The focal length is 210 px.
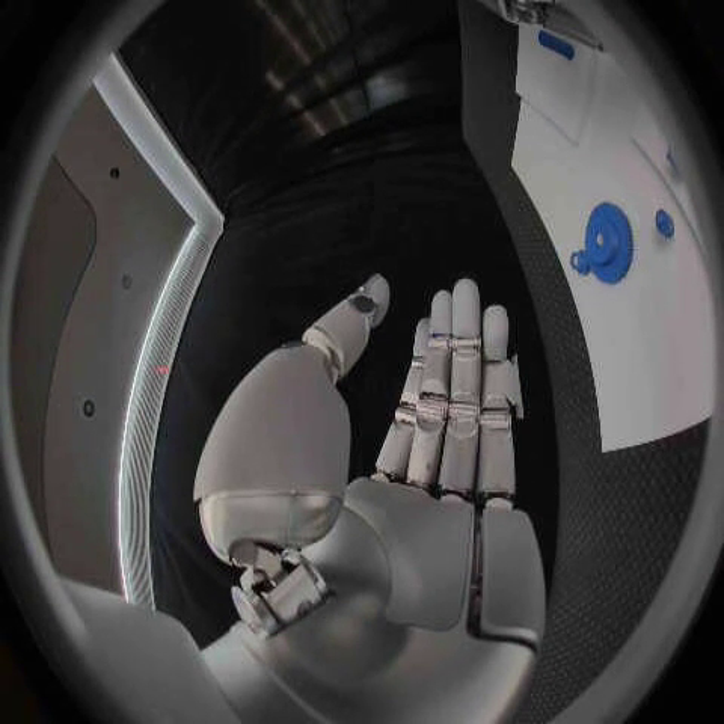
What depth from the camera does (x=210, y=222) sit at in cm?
137.2
